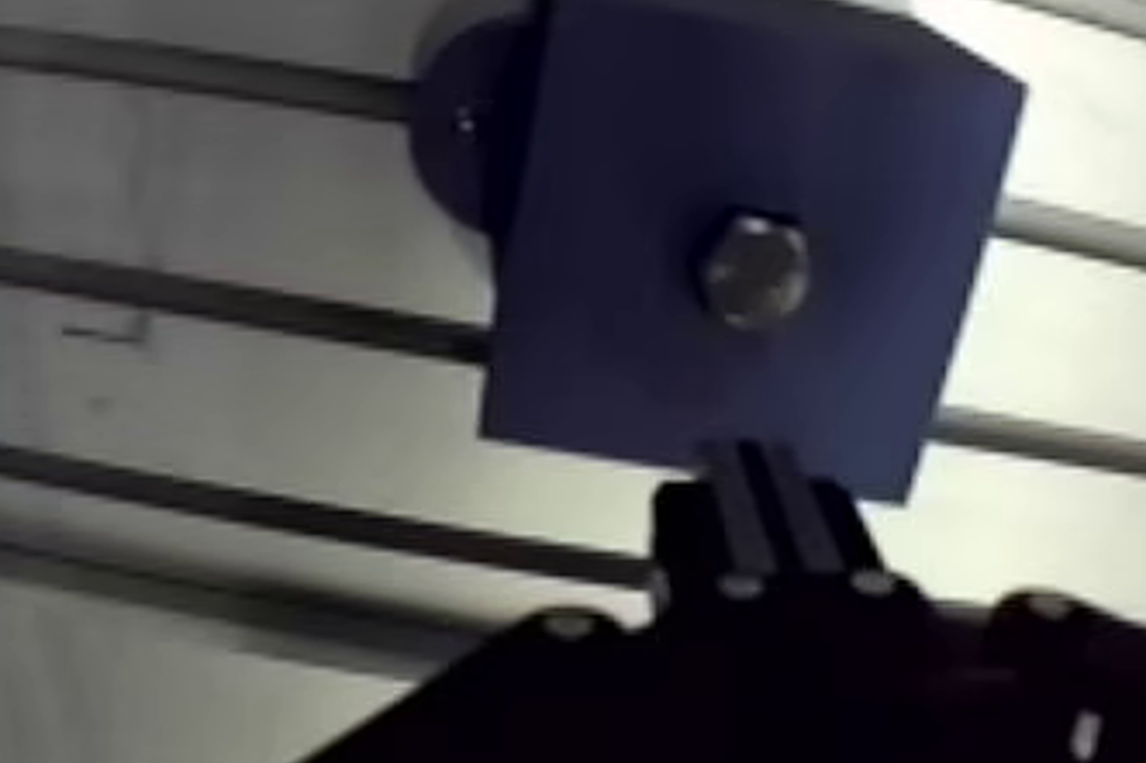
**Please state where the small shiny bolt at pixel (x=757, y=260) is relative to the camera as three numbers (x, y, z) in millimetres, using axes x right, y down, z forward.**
(38, -16, 200)

